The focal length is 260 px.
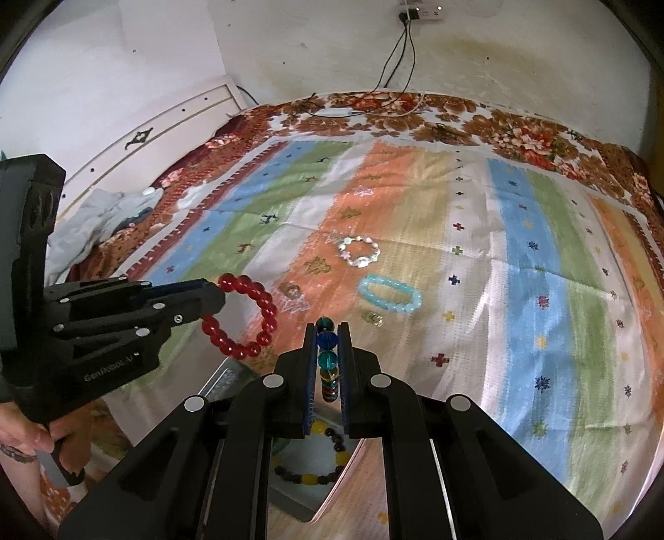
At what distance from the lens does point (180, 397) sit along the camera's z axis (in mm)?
243

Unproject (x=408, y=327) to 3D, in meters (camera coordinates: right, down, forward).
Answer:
(0.089, 0.064, 0.283)

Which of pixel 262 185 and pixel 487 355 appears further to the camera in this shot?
pixel 262 185

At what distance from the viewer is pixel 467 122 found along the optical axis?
66.6cm

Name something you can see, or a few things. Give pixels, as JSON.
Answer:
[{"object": "multicolour bracelet", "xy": [327, 362]}, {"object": "dark-and-yellow bracelet", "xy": [316, 478]}]

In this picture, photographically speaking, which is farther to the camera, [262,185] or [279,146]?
[279,146]

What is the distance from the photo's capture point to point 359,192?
48.6 centimetres

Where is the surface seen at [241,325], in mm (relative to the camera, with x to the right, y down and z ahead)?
(-115, 69, 311)

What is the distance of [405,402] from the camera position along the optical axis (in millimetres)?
64

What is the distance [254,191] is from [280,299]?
337 mm

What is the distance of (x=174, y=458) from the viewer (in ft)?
0.128

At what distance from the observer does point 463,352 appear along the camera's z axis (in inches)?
9.71

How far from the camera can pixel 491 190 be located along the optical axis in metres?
0.437

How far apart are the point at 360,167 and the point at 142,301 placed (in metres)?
0.537

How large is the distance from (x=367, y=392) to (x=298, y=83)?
4.167 ft

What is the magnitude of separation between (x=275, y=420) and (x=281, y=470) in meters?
0.195

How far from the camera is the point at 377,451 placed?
191 millimetres

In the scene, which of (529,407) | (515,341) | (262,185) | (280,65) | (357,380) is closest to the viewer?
(357,380)
